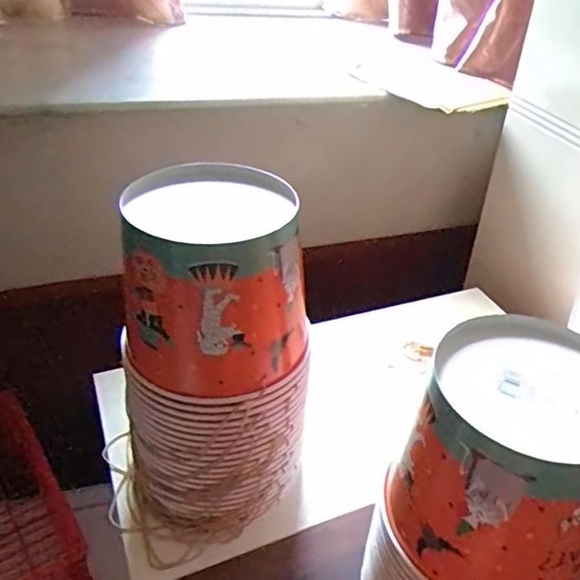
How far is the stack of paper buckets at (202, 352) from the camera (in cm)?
49.4
